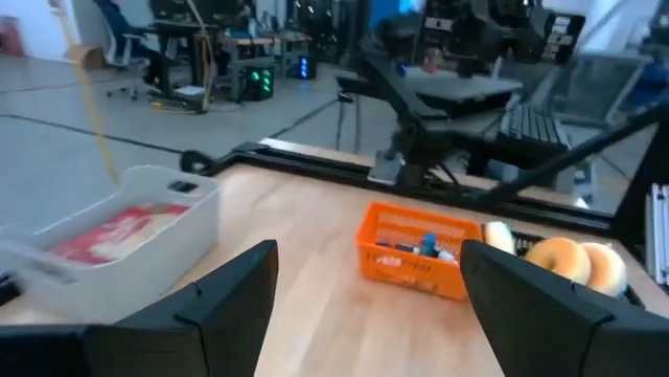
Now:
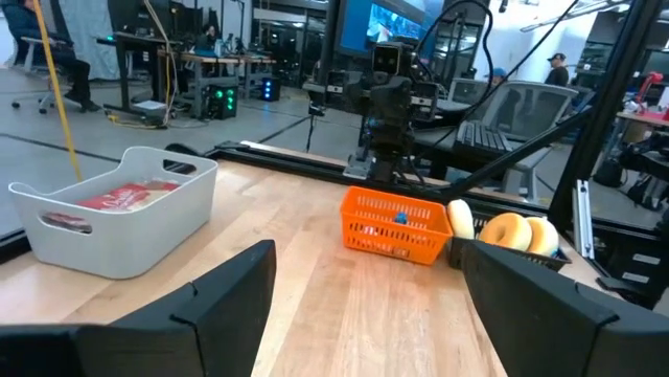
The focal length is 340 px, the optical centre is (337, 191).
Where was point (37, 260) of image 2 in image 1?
[28, 305]
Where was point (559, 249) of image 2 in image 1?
[628, 287]
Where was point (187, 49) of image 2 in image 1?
[223, 32]
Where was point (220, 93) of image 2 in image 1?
[256, 75]
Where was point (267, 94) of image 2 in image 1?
[303, 73]
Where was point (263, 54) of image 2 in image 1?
[299, 31]
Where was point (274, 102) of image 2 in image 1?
[310, 80]
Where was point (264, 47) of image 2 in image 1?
[300, 23]
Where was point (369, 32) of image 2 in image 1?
[400, 7]
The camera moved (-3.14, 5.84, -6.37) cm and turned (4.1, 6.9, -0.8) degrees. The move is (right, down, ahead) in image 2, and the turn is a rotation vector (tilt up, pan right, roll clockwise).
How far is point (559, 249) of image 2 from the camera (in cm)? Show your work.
Match in image 1: (628, 287)
Lens distortion: small
With the camera's turn undone = (628, 287) rotated by (-4.1, -6.9, 0.8) degrees = (567, 308)
Shift in y = 308 - 249 = 59 px
Pixels from centre = 308 - 191 = 117 px
Depth = (focal length * move down - pixels from centre * move ahead) / shift = (340 * 5.84 - 117 * (-6.37)) / 59 = (1985.6 - (-745.29)) / 59 = 2730.89 / 59 = 46.3 cm
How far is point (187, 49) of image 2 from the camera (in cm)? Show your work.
Match in image 1: (223, 32)
Lens distortion: small
With the camera's turn undone = (223, 32) rotated by (-4.1, -6.9, 0.8) degrees = (182, 52)
Shift in x = 182 - 187 = -5 px, too small to triangulate
Estimated depth ≈ 420.4 cm
